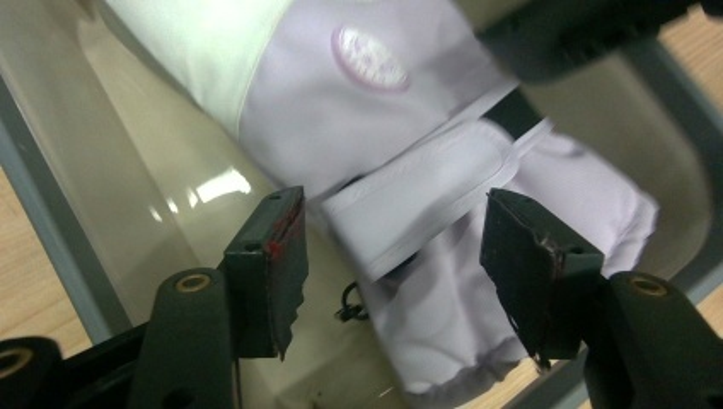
Camera distance of point (166,333)?
1. 3.9 centimeters
2. 7.7 centimeters
3. 5.5 centimeters
4. 2.8 centimeters
Answer:
3
Which is at less depth: point (674,239) or point (404,232)?
1. point (674,239)
2. point (404,232)
Answer:
2
Let me know whether point (70,70) is farther from the camera than 28 centimeters.
1. Yes
2. No
Answer:
2
